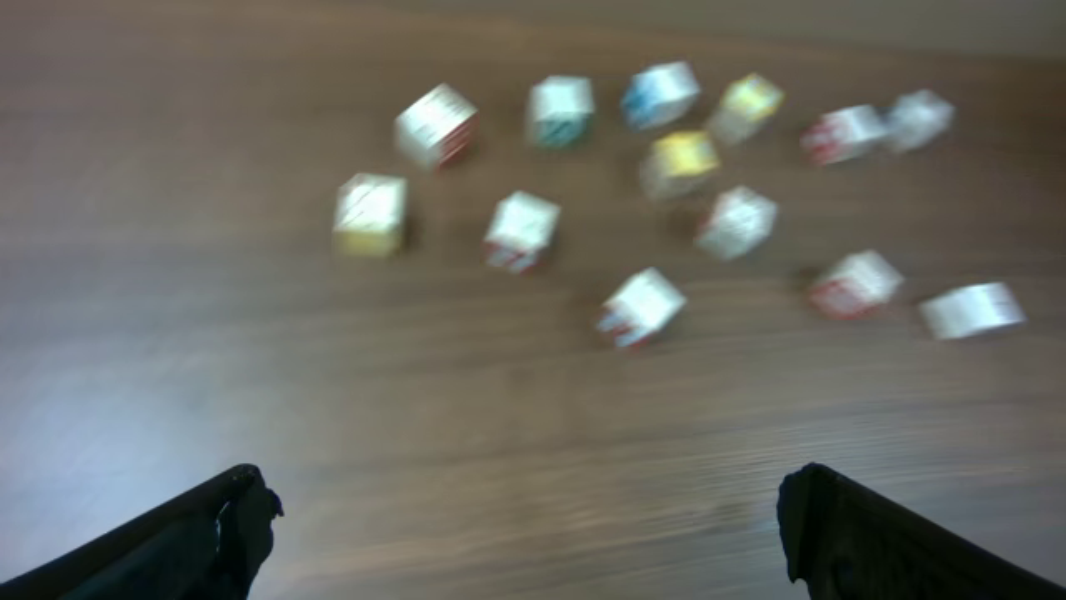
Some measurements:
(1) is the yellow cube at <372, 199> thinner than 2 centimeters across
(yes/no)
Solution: no
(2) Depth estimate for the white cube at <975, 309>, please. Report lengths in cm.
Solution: Its depth is about 36.8 centimeters.
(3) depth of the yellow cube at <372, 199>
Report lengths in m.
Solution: About 0.306 meters from the camera.
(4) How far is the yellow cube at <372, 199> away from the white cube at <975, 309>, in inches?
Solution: Estimated: 16.0 inches.
